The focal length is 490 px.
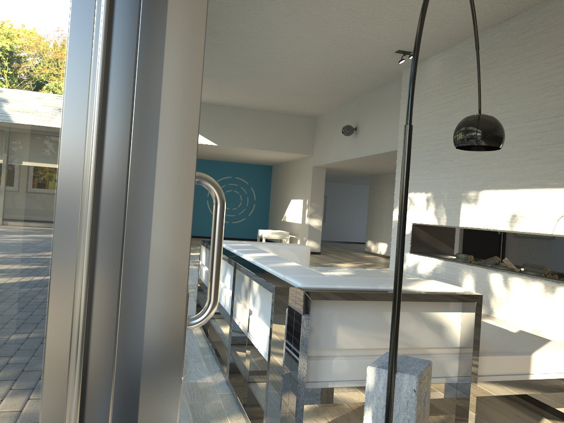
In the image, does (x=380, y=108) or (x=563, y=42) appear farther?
(x=380, y=108)

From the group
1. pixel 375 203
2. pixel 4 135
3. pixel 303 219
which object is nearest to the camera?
pixel 4 135

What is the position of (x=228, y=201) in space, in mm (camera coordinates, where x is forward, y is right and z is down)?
(13807, -1518, -110)

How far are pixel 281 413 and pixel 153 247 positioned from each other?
1.39 m

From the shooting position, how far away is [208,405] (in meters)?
2.27

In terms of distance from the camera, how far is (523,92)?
15.6 feet

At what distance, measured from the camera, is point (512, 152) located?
483 centimetres

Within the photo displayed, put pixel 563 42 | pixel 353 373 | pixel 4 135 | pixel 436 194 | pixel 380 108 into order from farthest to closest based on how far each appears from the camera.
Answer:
pixel 380 108 > pixel 436 194 > pixel 563 42 > pixel 353 373 > pixel 4 135

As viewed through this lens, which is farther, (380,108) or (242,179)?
(242,179)

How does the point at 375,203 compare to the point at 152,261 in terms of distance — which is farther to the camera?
the point at 375,203

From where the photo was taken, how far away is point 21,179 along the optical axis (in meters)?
0.25

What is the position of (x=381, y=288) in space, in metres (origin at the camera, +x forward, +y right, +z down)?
(1.95, 0.40, 0.33)

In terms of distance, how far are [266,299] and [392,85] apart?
20.0 ft

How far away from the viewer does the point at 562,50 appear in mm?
4336

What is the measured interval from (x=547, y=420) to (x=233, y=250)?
196cm

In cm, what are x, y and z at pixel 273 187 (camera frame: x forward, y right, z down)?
(1389, -24, -50)

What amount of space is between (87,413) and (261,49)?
20.7 ft

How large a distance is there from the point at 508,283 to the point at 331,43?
348 centimetres

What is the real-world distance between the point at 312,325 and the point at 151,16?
4.69 feet

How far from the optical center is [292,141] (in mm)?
10727

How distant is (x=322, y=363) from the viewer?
1.89m

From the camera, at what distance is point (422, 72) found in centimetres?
652

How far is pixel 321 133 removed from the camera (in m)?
10.4
